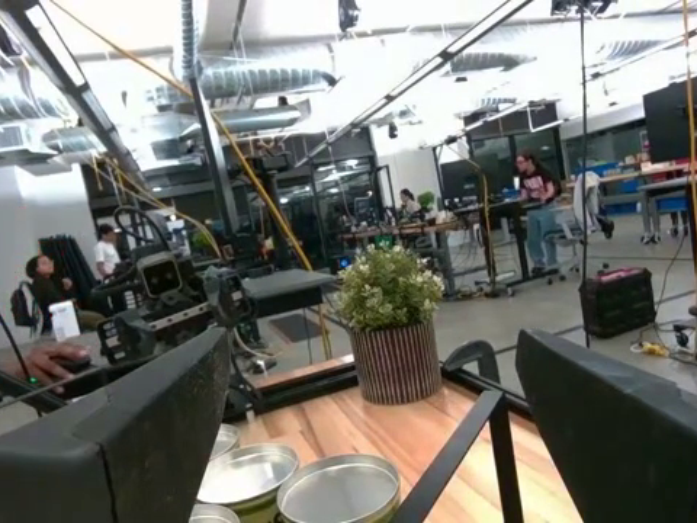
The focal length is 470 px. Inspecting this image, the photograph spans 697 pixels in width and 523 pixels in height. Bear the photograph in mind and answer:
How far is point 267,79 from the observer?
13.956 feet

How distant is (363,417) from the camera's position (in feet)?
2.217

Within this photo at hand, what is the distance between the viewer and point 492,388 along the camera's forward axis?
2.172 ft

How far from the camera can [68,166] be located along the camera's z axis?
4602 millimetres

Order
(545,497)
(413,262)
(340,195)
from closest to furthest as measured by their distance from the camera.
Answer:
(545,497) < (413,262) < (340,195)

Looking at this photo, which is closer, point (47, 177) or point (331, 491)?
point (331, 491)

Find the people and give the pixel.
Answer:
[35,291]

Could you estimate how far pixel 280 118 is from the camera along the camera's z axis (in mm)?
4887

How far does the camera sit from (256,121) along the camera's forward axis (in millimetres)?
4837

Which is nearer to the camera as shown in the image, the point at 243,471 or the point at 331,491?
the point at 331,491

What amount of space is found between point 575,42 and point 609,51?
0.335 m

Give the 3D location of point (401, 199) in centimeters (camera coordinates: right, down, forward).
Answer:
(55.3, -64.7, 496.2)

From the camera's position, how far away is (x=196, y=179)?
480.0cm

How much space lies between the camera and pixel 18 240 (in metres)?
4.448

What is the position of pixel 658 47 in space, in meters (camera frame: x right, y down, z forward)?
(3.161, -2.184, 4.837)

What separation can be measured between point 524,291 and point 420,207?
4.295 feet

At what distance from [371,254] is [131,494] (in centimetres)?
64.4

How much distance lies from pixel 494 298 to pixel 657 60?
10.371 feet
